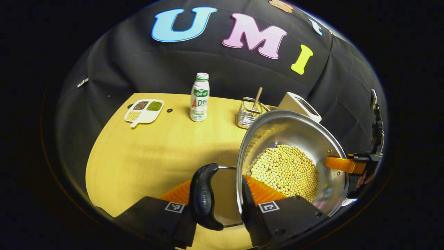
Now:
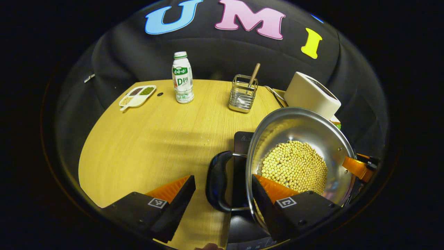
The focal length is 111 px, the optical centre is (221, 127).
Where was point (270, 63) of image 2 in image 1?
[263, 81]
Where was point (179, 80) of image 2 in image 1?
[199, 102]
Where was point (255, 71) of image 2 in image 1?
[258, 95]
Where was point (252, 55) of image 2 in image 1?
[250, 74]
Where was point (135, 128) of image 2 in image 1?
[157, 147]
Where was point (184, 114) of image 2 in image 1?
[202, 132]
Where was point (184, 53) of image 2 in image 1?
[207, 76]
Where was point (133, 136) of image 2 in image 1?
[158, 156]
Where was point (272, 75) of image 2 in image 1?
[264, 91]
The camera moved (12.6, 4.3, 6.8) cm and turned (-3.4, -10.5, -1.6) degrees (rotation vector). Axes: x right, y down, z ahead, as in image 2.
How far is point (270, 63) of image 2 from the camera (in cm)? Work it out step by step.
Same point in image 1: (263, 81)
Lens distortion: too large to triangulate
Depth ≈ 51.2 cm
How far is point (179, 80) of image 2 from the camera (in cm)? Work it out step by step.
Same point in image 1: (199, 102)
Lens distortion: too large to triangulate
Depth ≈ 29.7 cm
